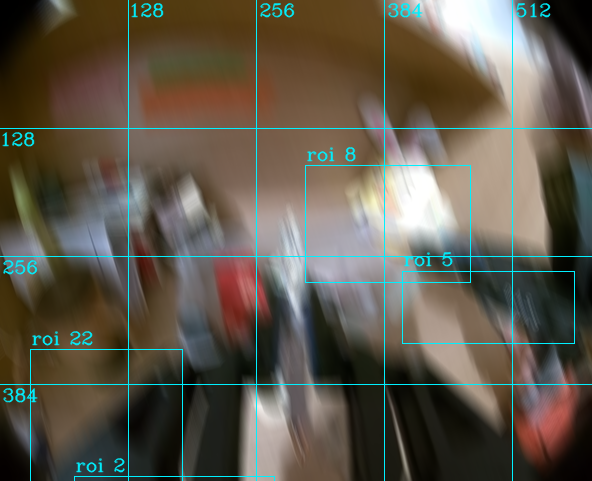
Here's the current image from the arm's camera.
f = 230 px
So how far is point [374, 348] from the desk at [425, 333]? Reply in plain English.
3.5 inches
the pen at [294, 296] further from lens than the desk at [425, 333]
no
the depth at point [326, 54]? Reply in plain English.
Somewhere near 11.3 inches.
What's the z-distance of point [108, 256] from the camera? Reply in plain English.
About 7.0 inches.
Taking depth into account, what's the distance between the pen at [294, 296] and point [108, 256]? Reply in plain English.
approx 8.1 inches
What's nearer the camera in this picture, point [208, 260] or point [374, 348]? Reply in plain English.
That would be point [374, 348].
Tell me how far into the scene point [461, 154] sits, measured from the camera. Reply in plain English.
Looks like 12.8 inches.
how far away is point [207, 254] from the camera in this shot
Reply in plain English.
Depth: 11.3 inches.
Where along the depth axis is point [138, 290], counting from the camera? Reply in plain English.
Estimated at 9.9 inches.
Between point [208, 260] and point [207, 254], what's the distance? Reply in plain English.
roughly 0.4 inches
